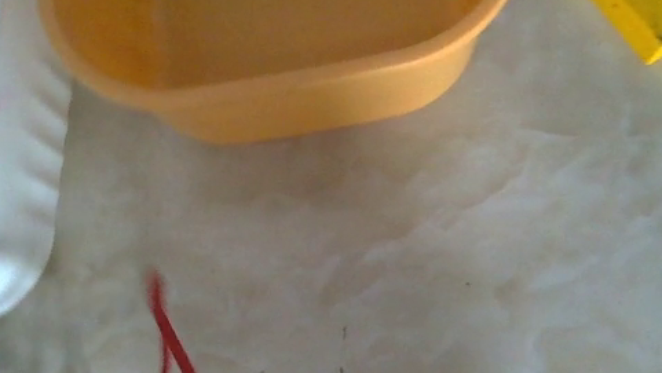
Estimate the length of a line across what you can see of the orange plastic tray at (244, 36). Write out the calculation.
Physical size: about 13.7 cm
Opposite edges: (51, 37), (476, 37)
Size in pixels = 476 - 51 = 425 px
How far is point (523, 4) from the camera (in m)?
0.23
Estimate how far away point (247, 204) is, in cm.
23.1
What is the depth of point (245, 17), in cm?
24.1
